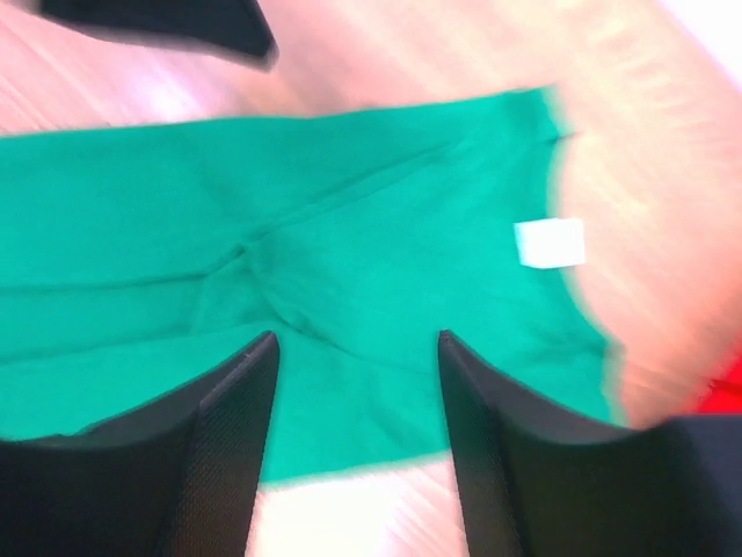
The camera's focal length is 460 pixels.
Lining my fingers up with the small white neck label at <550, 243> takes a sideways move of 13.2 cm right.
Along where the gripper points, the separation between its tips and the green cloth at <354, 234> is 13.9 cm.
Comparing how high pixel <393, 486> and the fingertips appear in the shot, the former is lower.
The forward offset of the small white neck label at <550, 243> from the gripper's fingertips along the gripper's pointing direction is 14.6 cm.
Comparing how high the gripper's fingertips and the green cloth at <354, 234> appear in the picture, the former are lower.
